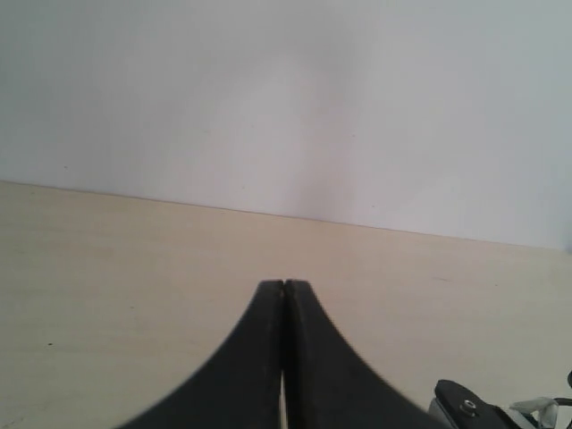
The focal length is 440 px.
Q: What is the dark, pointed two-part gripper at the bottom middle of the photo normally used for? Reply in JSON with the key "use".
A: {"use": "gripping and picking up objects"}
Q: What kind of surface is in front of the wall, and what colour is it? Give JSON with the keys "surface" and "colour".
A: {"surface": "flat, smooth surface", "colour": "light tan"}
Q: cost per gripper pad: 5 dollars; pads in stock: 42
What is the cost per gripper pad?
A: 5 dollars
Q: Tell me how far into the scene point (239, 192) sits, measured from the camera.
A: Roughly 70.6 cm
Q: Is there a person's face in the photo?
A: No, there isn't.
